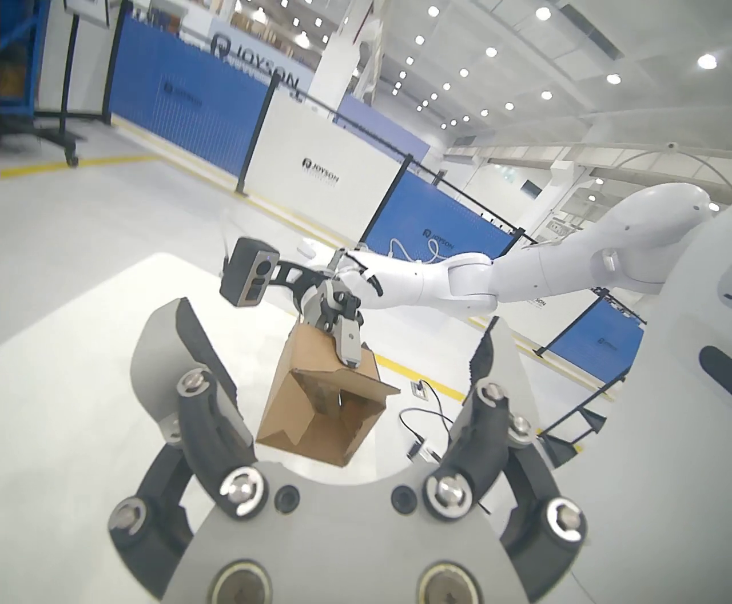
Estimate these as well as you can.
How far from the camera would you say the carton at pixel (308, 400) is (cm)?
That's 22.0 centimetres.

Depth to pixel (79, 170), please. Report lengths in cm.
It's about 179.3 centimetres away.

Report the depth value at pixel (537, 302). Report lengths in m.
Maybe 3.331 metres.

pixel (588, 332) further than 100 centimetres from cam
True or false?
true

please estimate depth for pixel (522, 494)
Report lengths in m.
0.071 metres, roughly.

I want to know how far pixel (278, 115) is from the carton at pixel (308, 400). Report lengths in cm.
approx 305.9 centimetres

